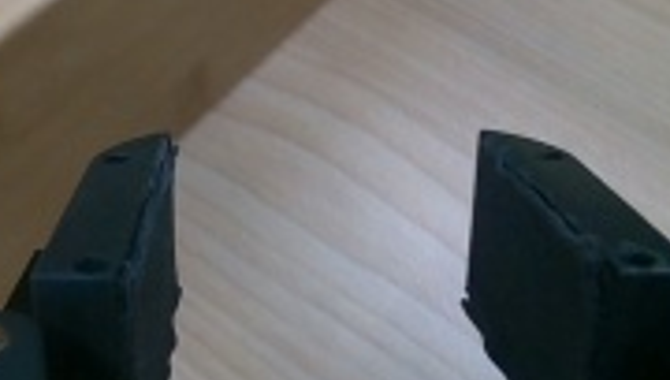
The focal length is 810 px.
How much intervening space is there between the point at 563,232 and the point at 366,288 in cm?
11.7

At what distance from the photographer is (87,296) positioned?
0.068 m

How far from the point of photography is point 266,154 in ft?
0.687

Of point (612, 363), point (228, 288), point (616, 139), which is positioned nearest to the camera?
point (612, 363)

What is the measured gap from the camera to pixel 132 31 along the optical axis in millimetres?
161

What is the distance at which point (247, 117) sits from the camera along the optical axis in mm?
215

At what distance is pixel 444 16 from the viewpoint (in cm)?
23.7

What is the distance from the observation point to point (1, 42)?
131 mm

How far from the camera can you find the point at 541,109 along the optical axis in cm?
22.3

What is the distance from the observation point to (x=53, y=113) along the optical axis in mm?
155

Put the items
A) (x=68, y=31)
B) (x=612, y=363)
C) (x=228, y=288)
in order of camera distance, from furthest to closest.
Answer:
(x=228, y=288), (x=68, y=31), (x=612, y=363)

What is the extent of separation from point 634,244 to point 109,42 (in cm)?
11.3

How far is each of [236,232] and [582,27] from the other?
0.118 m

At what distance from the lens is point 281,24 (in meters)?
0.220

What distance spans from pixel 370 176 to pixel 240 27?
5.0 cm

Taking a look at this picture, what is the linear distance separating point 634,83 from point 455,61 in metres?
0.049

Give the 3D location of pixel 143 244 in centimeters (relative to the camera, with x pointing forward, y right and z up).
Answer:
(7.6, -1.8, -0.5)

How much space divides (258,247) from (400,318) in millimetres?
37

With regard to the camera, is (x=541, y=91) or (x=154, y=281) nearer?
(x=154, y=281)

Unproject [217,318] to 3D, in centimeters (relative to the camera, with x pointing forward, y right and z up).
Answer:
(18.8, -2.8, -3.0)

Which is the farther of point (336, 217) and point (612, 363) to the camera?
point (336, 217)

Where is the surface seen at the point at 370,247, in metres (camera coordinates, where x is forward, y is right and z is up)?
(0.200, 0.008, -0.014)
